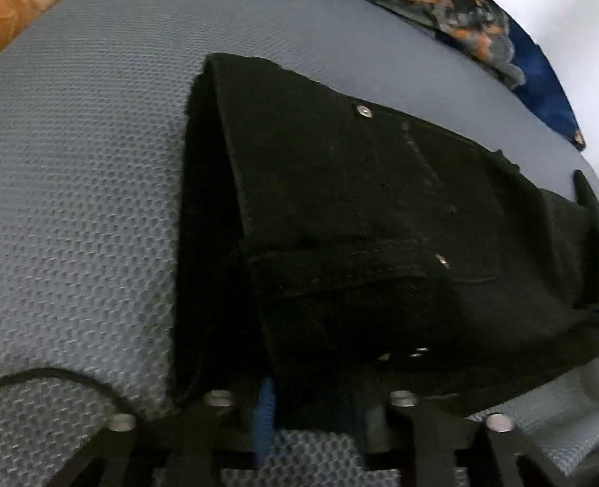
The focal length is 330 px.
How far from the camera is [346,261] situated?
0.350ft

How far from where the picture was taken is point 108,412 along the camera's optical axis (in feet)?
0.330

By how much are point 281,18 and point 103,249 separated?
11.27 inches

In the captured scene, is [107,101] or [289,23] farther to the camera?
[289,23]

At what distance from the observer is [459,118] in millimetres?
319

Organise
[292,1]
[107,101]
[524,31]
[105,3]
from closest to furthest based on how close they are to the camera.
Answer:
[107,101]
[105,3]
[292,1]
[524,31]

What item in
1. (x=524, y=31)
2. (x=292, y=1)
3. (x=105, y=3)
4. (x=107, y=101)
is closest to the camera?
(x=107, y=101)

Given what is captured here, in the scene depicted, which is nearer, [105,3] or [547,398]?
[547,398]

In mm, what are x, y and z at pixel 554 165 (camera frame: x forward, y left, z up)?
(422, -436, 135)

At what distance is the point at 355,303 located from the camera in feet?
0.338

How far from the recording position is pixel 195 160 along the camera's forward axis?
0.512ft

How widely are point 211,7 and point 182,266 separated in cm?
26.9

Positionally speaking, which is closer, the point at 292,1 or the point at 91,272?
the point at 91,272

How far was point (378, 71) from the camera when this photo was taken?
29.4 centimetres

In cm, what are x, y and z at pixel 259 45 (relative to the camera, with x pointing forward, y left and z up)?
(24.2, 3.5, 16.9)

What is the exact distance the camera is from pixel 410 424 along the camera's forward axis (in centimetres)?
6.5

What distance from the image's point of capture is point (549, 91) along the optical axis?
18.15 inches

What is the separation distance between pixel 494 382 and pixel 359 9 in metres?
0.462

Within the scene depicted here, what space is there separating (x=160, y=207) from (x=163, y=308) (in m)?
0.050

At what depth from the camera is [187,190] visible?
0.497 ft

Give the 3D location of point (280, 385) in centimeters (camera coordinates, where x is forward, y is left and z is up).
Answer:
(9.7, 0.6, -4.5)

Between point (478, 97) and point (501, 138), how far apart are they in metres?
0.082

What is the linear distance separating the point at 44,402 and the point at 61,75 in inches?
8.05
